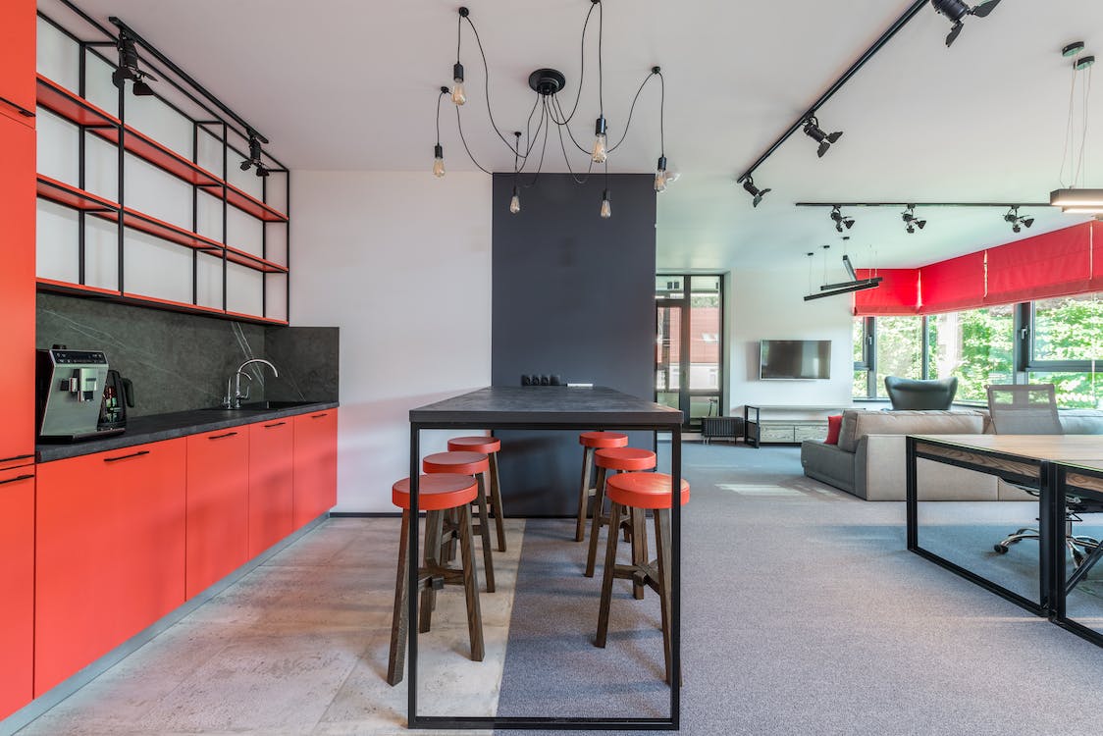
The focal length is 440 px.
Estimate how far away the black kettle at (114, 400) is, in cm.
182.3
